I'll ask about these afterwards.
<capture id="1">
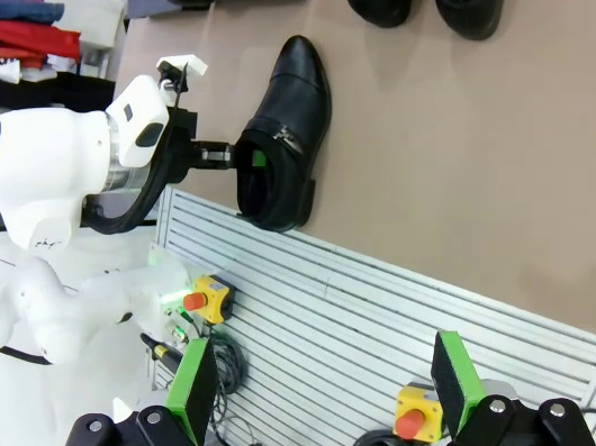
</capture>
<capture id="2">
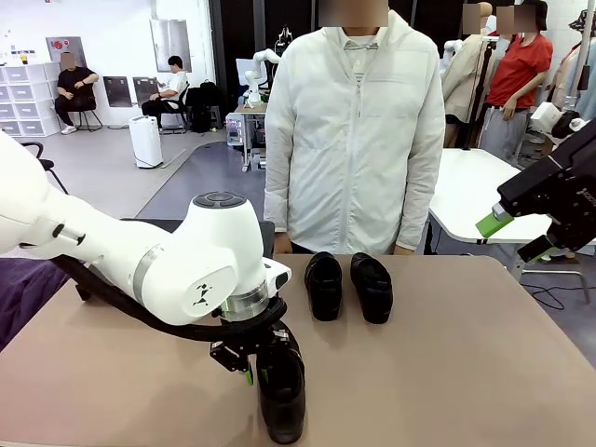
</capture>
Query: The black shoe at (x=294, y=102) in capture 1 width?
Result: 10.3 cm
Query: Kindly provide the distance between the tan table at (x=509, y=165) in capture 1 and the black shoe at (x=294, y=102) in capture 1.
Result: 27.9 cm
